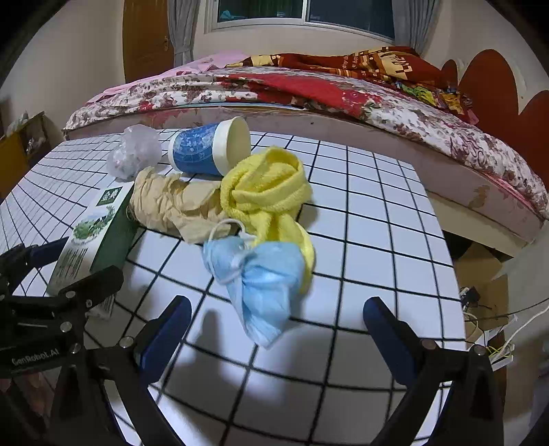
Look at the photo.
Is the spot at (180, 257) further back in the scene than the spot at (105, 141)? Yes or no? No
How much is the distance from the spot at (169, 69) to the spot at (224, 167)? Roughly 220.0 centimeters
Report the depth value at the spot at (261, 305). Roughly 10.8 centimeters
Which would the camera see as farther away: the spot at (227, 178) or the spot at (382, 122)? The spot at (382, 122)
